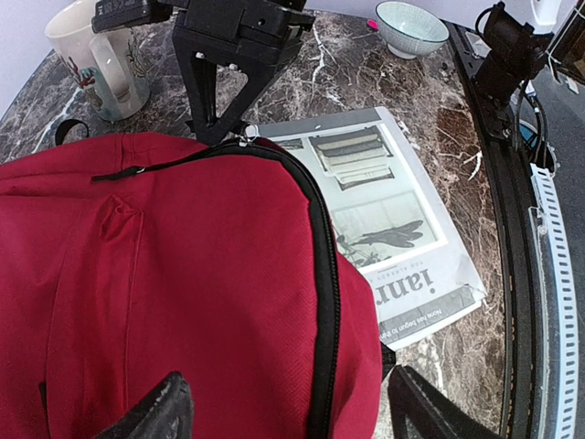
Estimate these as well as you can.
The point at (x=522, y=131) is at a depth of 0.361 metres.
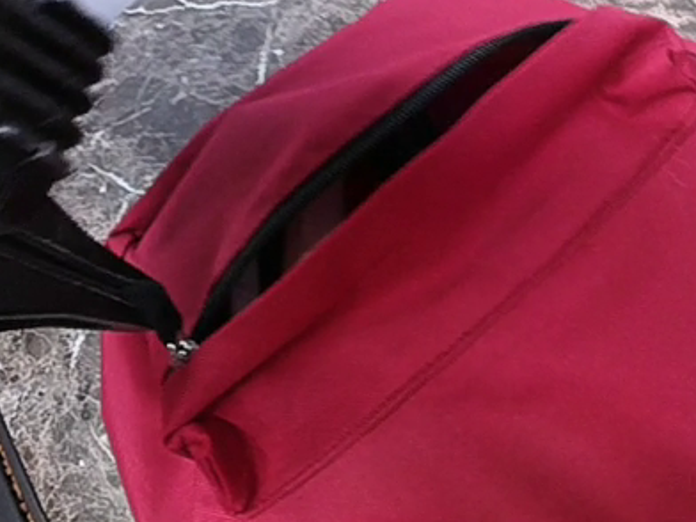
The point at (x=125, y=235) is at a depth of 0.331 metres.
